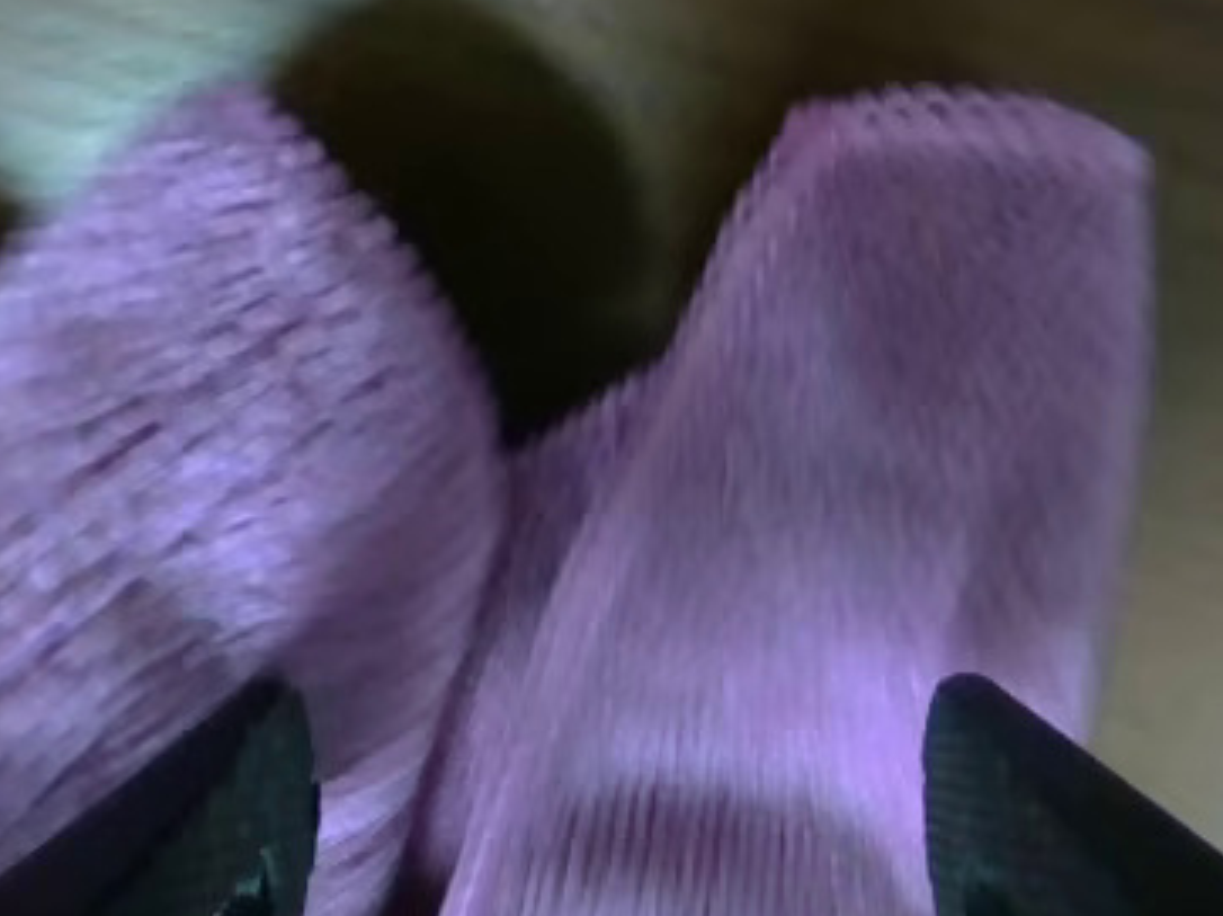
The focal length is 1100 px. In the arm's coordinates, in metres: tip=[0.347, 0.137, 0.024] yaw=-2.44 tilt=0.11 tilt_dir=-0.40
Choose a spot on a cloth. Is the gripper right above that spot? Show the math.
Cloth: pixel (619, 630)
Where the gripper would land: (615, 618)
Error right in the image ≈ 0.000 m
Error up in the image ≈ -0.001 m
Image right, in the arm's axes = (cos(yaw), sin(yaw)) = (cos(-2.44), sin(-2.44)) = (-0.764, -0.645)
Image up, in the arm's axes = (-sin(yaw), cos(yaw)) = (0.645, -0.764)
Move = error right × image right + error up × image up = 0.000 × (-0.764, -0.645) + (-0.001) × (0.645, -0.764) = (-0.001, 0.001) m
New position = tip + move = (0.347, 0.137) + (-0.001, 0.001) = (0.346, 0.138) m
Distance to move = √((-0.001)² + 0.001²) = 0.001 m
Lined up (within 0.02 m)? 0.001 < 0.02, so yes
